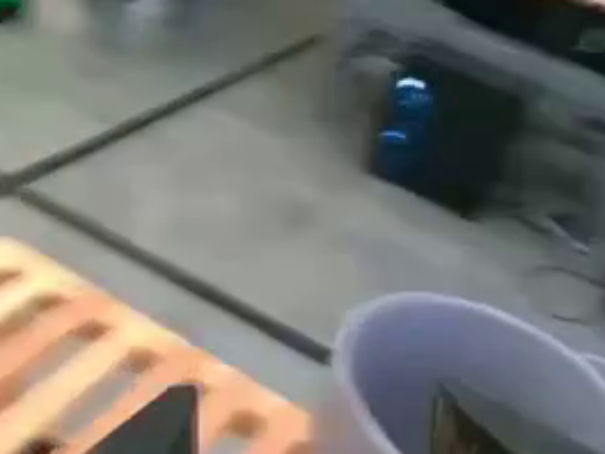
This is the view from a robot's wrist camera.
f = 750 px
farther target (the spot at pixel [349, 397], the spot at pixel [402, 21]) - The spot at pixel [402, 21]
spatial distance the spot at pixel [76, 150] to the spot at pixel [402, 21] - 1.30m
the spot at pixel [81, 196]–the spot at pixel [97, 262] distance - 0.34m
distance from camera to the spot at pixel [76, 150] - 2.54m
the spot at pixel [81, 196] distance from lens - 2.30m
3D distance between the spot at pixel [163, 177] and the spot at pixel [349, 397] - 2.39m
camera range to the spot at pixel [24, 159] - 2.40m
